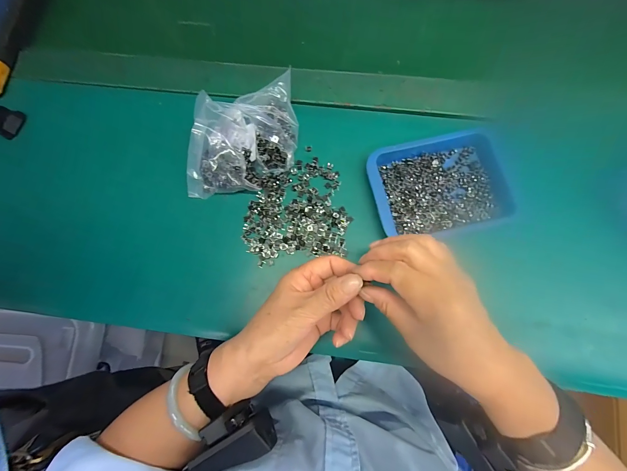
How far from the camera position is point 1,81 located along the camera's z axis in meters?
0.382

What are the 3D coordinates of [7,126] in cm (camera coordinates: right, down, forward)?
(-40.0, -14.2, 36.3)

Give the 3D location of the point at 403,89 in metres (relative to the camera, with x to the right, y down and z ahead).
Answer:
(0.116, -0.188, 0.359)

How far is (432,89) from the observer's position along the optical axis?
36.2cm

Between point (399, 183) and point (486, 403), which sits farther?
point (399, 183)

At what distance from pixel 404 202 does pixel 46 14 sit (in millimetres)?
604

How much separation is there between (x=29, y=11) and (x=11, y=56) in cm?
7.8

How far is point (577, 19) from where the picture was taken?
2.533 ft

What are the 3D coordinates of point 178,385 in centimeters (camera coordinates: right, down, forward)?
(-12.4, 13.8, 25.6)

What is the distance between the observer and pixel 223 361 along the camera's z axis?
23.6cm

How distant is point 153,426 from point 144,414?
0.057 ft

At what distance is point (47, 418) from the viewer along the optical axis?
12.92 inches

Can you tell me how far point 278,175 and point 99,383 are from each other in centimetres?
42.2

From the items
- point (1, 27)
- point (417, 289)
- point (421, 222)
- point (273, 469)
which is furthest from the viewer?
point (1, 27)

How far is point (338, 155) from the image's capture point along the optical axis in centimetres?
35.0

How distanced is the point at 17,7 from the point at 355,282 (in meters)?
0.598

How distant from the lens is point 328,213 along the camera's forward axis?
1.077 ft

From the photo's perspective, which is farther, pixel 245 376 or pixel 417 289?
pixel 245 376

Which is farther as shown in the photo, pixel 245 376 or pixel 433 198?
pixel 433 198

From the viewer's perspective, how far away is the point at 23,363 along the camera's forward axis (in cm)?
64.6

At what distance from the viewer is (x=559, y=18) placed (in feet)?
2.610

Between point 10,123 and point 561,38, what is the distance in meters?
1.272

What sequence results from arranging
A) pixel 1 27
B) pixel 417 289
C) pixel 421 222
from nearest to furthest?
1. pixel 417 289
2. pixel 421 222
3. pixel 1 27
